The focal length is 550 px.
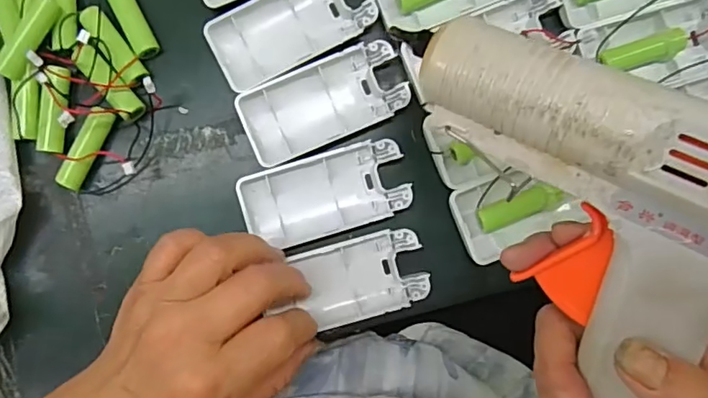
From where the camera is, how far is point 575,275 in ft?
0.79

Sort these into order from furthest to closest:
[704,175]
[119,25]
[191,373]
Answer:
[119,25] → [191,373] → [704,175]

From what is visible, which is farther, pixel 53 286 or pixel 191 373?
pixel 53 286

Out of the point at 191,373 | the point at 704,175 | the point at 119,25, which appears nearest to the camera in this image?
the point at 704,175

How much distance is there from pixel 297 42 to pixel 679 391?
25.2cm

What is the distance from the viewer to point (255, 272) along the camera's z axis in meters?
0.27

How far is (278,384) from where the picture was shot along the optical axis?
29.4 centimetres

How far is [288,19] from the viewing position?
318mm

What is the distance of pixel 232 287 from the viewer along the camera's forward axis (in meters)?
0.26

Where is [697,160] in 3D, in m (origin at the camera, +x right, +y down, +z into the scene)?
(0.117, -0.013, 0.192)

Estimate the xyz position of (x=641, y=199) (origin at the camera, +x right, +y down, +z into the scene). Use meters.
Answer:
(0.105, 0.000, 0.206)

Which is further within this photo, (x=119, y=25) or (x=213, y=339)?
(x=119, y=25)

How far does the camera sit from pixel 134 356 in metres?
0.26

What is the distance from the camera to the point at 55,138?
309 millimetres

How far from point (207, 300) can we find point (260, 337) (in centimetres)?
3.0

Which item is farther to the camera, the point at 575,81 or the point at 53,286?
the point at 53,286

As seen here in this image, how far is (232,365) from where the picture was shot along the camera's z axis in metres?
0.25

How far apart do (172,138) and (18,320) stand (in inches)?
5.52

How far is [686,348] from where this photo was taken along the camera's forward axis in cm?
21.7

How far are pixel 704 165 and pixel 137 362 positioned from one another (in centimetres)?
24.7

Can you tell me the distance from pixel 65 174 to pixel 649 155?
0.950ft

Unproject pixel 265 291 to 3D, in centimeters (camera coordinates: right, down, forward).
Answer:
(-4.3, 4.5, 26.5)

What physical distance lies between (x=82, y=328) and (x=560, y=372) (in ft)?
0.85
